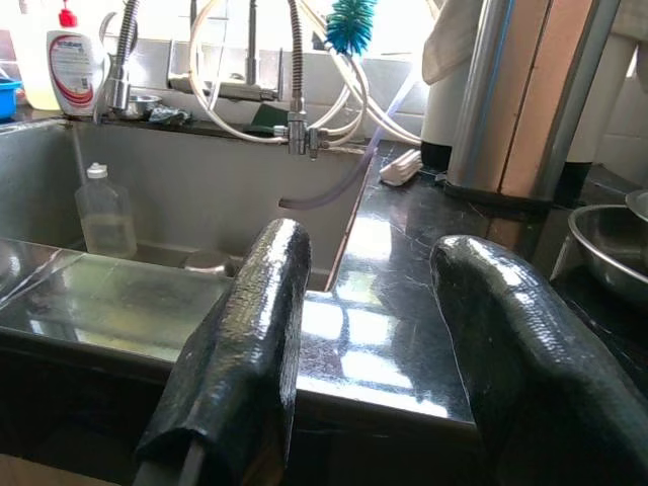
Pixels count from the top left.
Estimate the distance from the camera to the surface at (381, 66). 24.5 in
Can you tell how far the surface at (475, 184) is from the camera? 16.8 in
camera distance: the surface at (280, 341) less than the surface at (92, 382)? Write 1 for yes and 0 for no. 1
